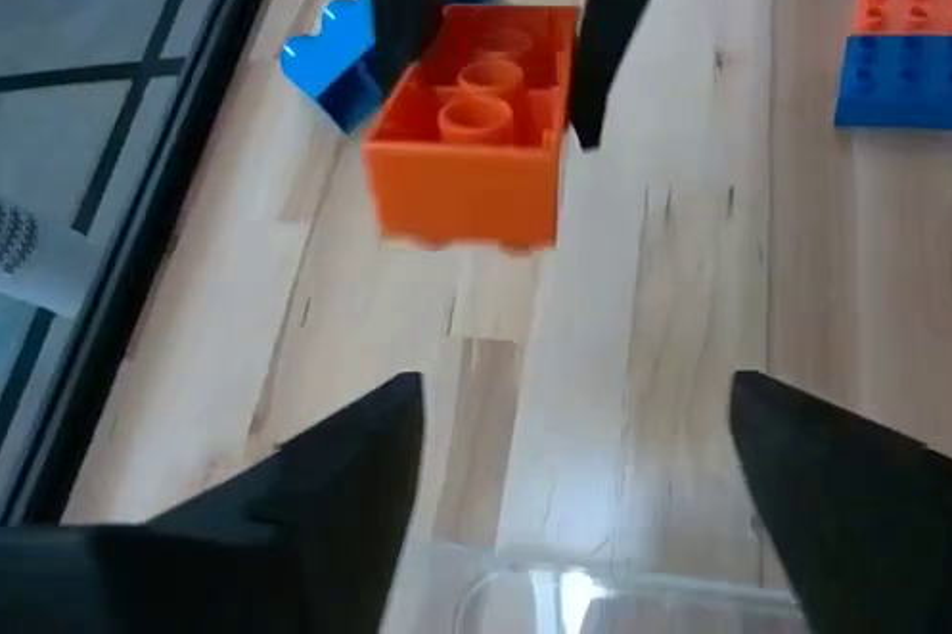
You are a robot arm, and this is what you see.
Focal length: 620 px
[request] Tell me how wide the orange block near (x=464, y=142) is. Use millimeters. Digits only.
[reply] 32
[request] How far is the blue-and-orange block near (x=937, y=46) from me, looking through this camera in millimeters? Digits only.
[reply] 246
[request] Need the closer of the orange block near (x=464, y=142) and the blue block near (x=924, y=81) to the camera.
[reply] orange block
